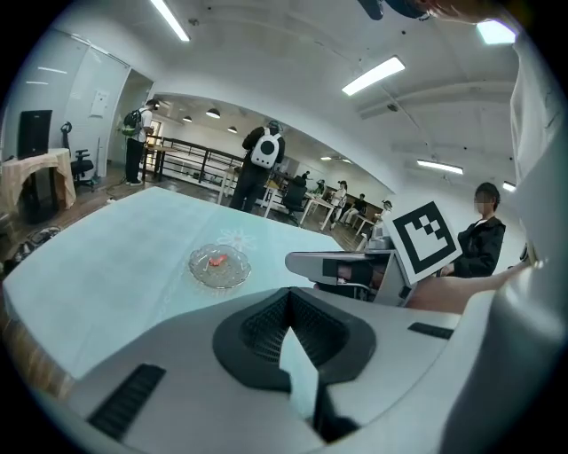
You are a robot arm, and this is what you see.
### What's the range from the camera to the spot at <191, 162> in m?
It's roughly 3.04 m from the lens.

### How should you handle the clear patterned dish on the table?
Grip it gently by the rim and keep it level, since it may be breakable and has something red in it.

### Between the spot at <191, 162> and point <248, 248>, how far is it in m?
Approximately 3.98 m.

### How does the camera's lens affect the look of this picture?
It's a wide fisheye view, with straight lines bent into curves and the corners blacked out.

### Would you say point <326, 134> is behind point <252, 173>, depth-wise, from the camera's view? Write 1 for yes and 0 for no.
1

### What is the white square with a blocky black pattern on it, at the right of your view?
A fiducial marker

